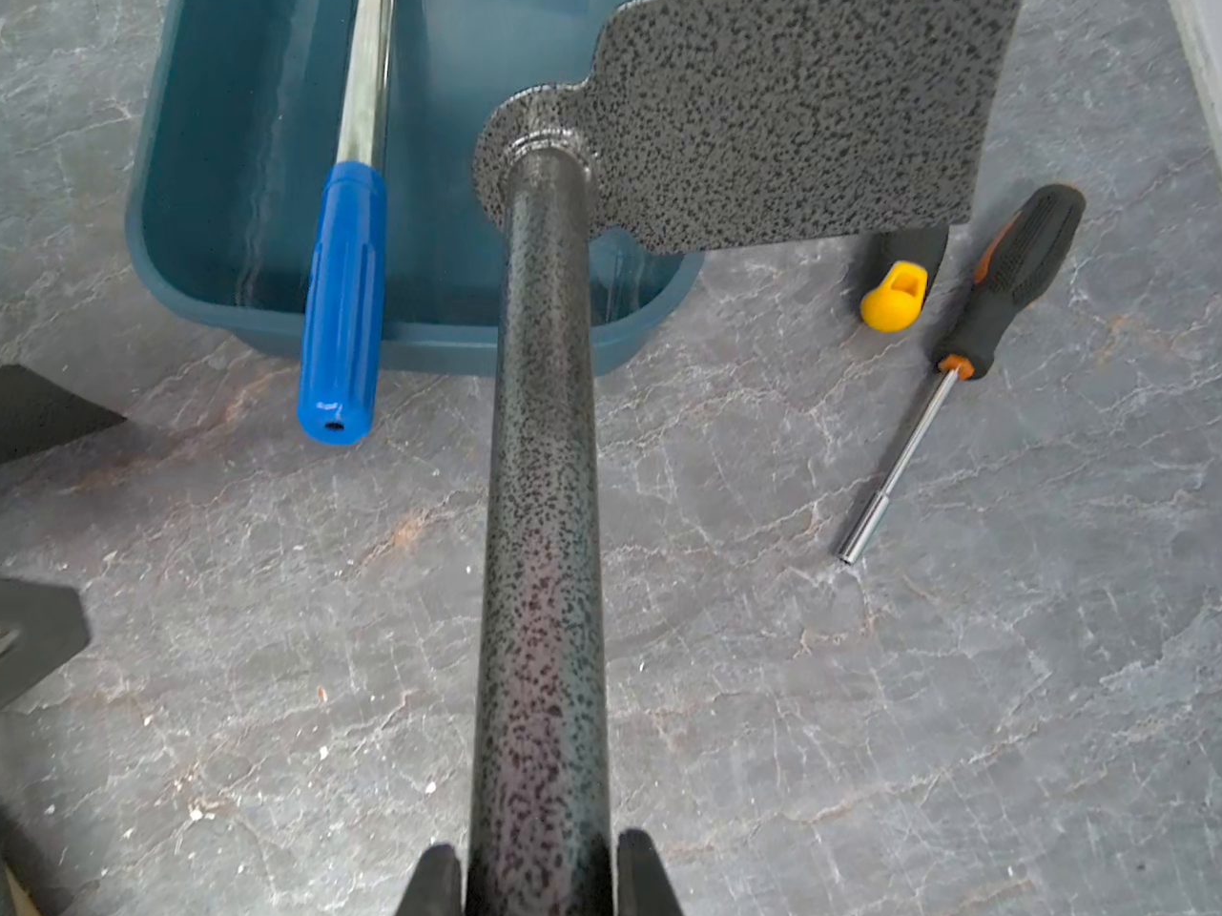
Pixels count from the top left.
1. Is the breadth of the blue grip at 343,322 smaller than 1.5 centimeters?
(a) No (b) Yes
a
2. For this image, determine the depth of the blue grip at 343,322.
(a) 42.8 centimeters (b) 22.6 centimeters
b
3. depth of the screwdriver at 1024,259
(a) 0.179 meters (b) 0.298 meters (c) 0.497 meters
b
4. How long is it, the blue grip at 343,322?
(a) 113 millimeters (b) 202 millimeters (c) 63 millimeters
a
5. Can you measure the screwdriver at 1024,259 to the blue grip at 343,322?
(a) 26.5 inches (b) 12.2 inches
b
